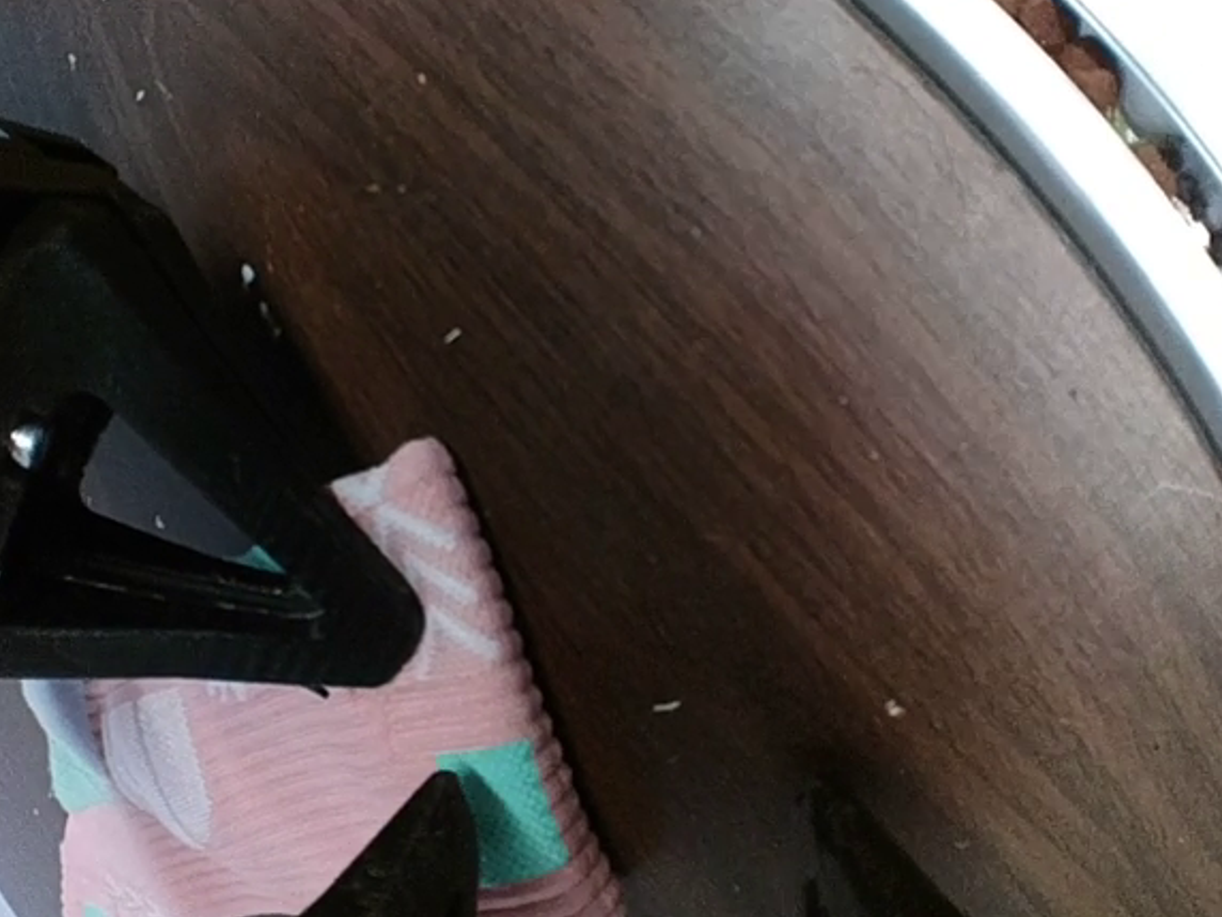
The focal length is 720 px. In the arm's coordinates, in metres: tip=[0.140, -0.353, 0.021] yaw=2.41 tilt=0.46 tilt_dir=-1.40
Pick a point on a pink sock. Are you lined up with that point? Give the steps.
Pink sock: pixel (248, 796)
Spot straight below the gripper: (665, 763)
Offset right in the image ≈ -0.093 m
Offset up in the image ≈ -0.034 m
Image right, in the arm's axes = (cos(yaw), sin(yaw)) = (cos(2.41), sin(2.41)) = (-0.744, 0.668)
Image up, in the arm's axes = (-sin(yaw), cos(yaw)) = (-0.668, -0.744)
Move = offset right × image right + offset up × image up = -0.093 × (-0.744, 0.668) + (-0.034) × (-0.668, -0.744) = (0.092, -0.037) m
Goal = tip + move = (0.140, -0.353) + (0.092, -0.037) = (0.232, -0.390) m
Length of the move = √(0.092² + (-0.037)²) = 0.099 m
Lined up (within 0.02 m)? 0.099 ≥ 0.02, so no
